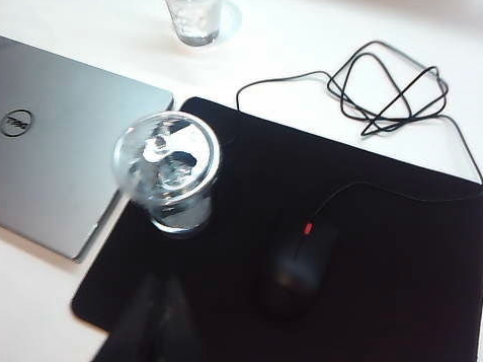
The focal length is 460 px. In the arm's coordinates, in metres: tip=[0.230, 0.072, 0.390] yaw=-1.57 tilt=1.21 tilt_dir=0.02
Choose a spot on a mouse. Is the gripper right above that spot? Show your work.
Mouse: pixel (298, 266)
Where the gripper would land: below the picture
Error right in the picture ≈ 0.075 m
Error up in the picture ≈ 0.128 m
Picture right, in the arm's axes = (cos(yaw), sin(yaw)) = (cos(-1.57), sin(-1.57)) = (0.001, -1.000)
Picture up, in the arm's axes = (-sin(yaw), cos(yaw)) = (1.000, 0.001)
Move = error right * picture right + error up * picture up = 0.075 * (0.001, -1.000) + 0.128 * (1.000, 0.001) = (0.128, -0.075) m
New position = tip + move = (0.230, 0.072) + (0.128, -0.075) = (0.358, -0.003) m
Distance to move = sqrt(0.128^2 + (-0.075)^2) = 0.148 m
Lined up (within 0.02 m)? 0.148 >= 0.02, so no
